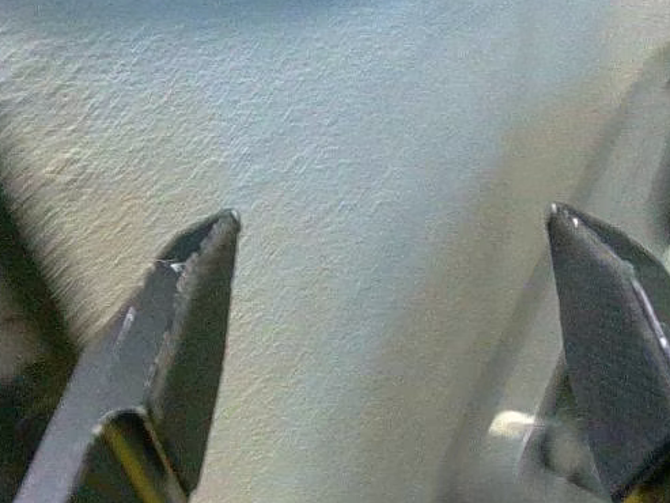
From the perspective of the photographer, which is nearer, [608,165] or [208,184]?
[208,184]

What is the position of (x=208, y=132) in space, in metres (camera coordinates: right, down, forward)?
(-0.054, -0.050, 0.230)

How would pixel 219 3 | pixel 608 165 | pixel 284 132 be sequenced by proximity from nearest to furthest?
pixel 219 3, pixel 284 132, pixel 608 165

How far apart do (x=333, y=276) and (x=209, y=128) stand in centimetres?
15.3

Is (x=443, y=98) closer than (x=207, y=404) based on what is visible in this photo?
No

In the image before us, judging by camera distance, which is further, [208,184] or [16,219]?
[208,184]

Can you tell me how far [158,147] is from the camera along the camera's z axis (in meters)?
0.213

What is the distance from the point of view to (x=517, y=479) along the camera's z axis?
0.704 feet

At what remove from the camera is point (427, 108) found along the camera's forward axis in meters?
0.383

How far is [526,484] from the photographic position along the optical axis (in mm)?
213

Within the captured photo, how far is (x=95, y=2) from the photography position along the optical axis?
174 mm

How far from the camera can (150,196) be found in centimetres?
21.9

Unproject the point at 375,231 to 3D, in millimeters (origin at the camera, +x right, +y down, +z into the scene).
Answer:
(27, -14, 383)

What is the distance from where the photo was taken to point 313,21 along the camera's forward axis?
260 mm

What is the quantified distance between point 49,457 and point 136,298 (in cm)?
2.4

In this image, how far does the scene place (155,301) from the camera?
0.079 meters

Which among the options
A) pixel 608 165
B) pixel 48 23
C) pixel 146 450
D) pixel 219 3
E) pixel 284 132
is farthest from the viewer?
pixel 608 165

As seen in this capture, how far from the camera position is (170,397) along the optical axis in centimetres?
7.3

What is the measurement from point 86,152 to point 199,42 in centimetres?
6.0

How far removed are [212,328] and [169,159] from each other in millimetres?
146

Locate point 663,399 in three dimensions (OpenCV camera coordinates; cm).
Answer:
(4.1, 1.8, 6.9)

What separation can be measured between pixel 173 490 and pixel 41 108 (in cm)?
14.6
